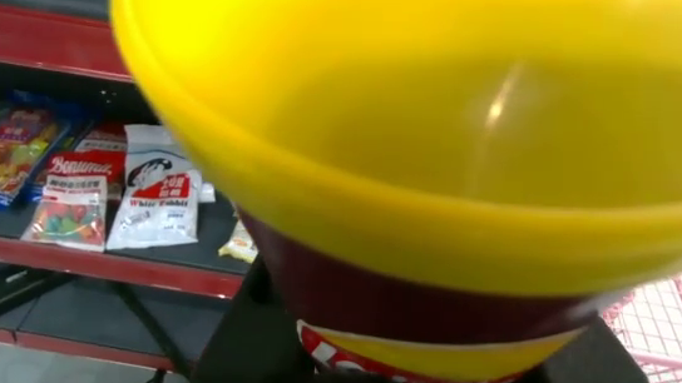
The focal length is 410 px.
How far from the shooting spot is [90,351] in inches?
38.58

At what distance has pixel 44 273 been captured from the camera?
1015mm

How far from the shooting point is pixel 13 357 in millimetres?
1024

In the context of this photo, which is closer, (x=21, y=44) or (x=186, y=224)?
(x=21, y=44)

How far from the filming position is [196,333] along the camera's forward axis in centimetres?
97.7

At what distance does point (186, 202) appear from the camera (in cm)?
67.2

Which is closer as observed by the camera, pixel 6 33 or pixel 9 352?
pixel 6 33

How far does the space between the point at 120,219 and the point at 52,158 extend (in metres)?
0.20

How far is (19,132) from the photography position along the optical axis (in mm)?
749

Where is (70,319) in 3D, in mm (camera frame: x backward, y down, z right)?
(-995, 303, -633)

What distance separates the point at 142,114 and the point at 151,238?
28.8 centimetres

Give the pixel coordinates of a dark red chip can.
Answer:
(399,316)

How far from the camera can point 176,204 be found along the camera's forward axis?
669mm

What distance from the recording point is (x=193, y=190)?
2.234ft

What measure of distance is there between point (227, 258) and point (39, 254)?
300mm

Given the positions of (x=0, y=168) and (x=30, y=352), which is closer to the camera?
(x=0, y=168)

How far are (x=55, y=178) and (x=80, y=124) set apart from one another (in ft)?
0.46

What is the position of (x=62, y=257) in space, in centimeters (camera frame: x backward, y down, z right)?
(-66.8, 10.4, -43.8)
